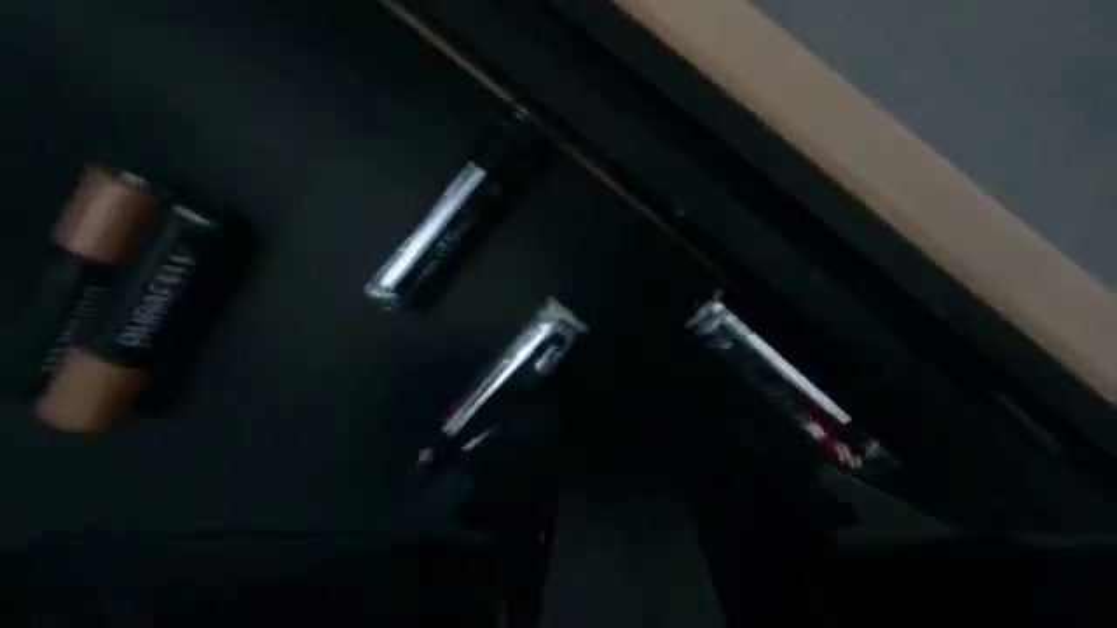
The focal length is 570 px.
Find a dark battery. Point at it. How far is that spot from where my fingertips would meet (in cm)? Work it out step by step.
Where the fingertips would meet: at (617, 413), depth ≈ 10.9 cm
Dark battery: at (510, 157), depth ≈ 10.4 cm
Forward = object depth - fingertip depth = 10.4 - 10.9 = -0.5 cm
Right of the fingertips ≈ -2.0 cm
Down from the fingertips ≈ -4.8 cm
Straight-line distance = sqrt(forward^2 + right^2 + down^2) = sqrt((-0.5)^2 + (-2.0)^2 + (-4.8)^2) = 5.2 cm
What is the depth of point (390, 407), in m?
0.113
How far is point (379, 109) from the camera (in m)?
0.110
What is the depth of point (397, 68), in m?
0.109
